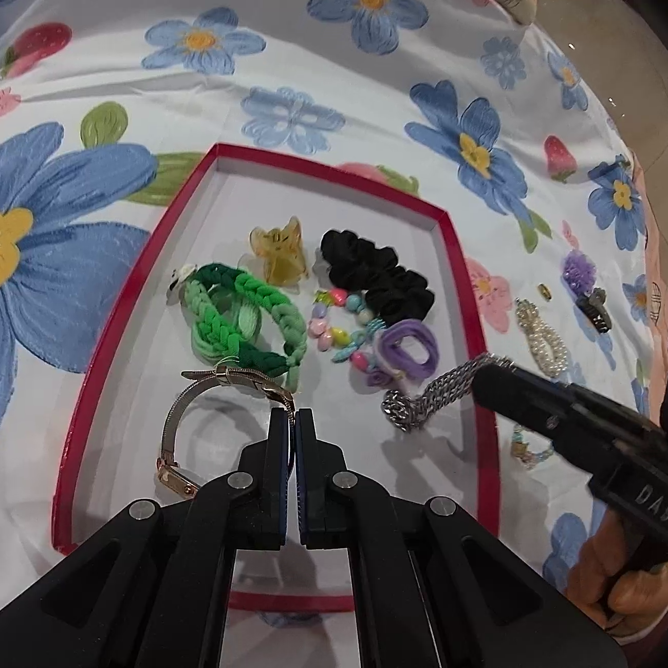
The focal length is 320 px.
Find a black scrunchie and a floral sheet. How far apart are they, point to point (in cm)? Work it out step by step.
Black scrunchie: pixel (399, 295), depth ≈ 18.2 cm
Floral sheet: pixel (19, 309), depth ≈ 13.6 cm
Offset across the image ≈ 22.5 cm
Depth offset = 18.2 - 13.6 = 4.6 cm
Straight-line distance = √(offset across the image² + depth offset²) = √(22.5² + 4.6²) = 23.0 cm
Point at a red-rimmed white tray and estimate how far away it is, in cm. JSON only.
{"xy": [239, 188], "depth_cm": 23.1}
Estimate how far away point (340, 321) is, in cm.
19.4
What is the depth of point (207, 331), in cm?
15.6
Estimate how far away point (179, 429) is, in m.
0.142
